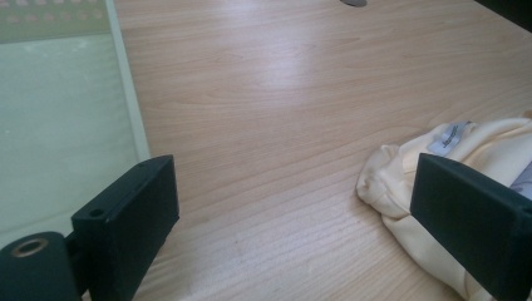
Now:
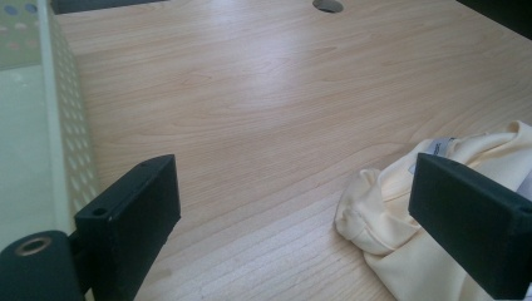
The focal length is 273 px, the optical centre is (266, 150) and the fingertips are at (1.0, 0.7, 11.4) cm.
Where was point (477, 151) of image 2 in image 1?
[492, 133]
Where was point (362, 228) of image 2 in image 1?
[382, 193]
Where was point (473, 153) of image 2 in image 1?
[488, 135]
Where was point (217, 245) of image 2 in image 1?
[249, 200]
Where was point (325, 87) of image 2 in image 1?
[348, 73]
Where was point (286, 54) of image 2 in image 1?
[312, 41]
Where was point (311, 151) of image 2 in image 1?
[335, 127]
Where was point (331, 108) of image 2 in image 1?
[354, 92]
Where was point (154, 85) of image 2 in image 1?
[190, 61]
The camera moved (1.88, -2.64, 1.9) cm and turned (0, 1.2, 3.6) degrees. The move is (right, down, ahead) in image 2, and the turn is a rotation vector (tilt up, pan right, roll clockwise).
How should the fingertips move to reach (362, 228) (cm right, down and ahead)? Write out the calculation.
Same point in image 1: (382, 193)
Lens distortion: small
Without the rotation = (382, 193) rotated by (0, -1.2, -3.6) degrees = (378, 185)
Disparity in y = 185 - 228 = -43 px
Pixels from centre = 185 - 150 = 35 px
Depth = (focal length * move down - pixels from centre * move ahead) / disparity = (273 * (-2.64) - 35 * 1.9) / (-43) = (-720.72 - 66.5) / (-43) = -787.22 / (-43) = 18.3 cm
Right of the camera = (x - centre x) * depth / focal length = (362 - 266) * 18.3 / 273 = 6.4 cm
Down from the camera = (y - centre y) * depth / focal length = (228 - 150) * 18.3 / 273 = 5.2 cm
From the fingertips = (right, down, depth) - fingertips = (6.4, 5.2, 18.3) - (1.0, 0.7, 11.4) = (5.4, 4.5, 6.9) cm
Between the fingers? no
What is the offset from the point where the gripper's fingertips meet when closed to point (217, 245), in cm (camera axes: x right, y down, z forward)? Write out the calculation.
Same point in image 1: (249, 200)
Lens distortion: small
Without the rotation = (249, 200) rotated by (0, -1.2, -3.6) degrees = (246, 201)
Disparity in y = 201 - 245 = -44 px
Pixels from centre = 201 - 150 = 51 px
Depth = (focal length * move down - pixels from centre * move ahead) / disparity = (273 * (-2.64) - 51 * 1.9) / (-44) = (-720.72 - 96.9) / (-44) = -817.62 / (-44) = 18.6 cm
Right of the camera = (x - centre x) * depth / focal length = (217 - 266) * 18.6 / 273 = -3.3 cm
Down from the camera = (y - centre y) * depth / focal length = (245 - 150) * 18.6 / 273 = 6.5 cm
From the fingertips = (right, down, depth) - fingertips = (-3.3, 6.5, 18.6) - (1.0, 0.7, 11.4) = (-4.3, 5.8, 7.2) cm
Between the fingers? no
